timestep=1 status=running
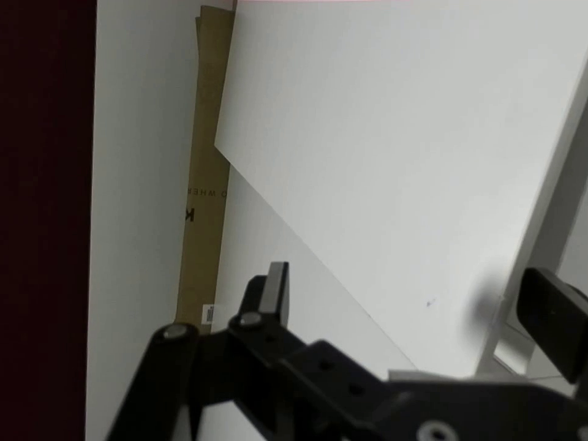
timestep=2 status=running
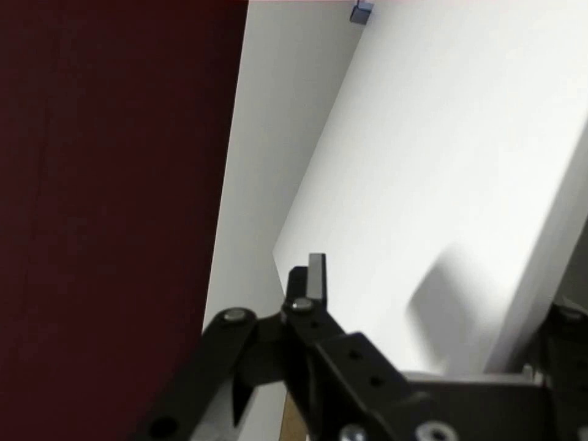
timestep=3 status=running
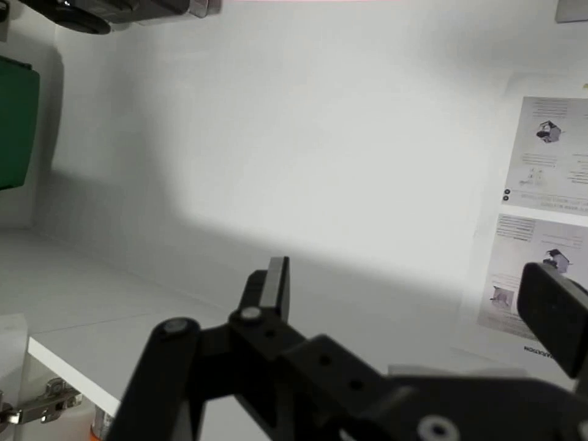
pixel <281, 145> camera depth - 26.9 inches
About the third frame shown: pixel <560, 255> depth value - 17.4 inches
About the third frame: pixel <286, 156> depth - 26.5 inches
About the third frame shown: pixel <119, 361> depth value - 17.1 inches
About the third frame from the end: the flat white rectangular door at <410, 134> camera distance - 8.6 inches
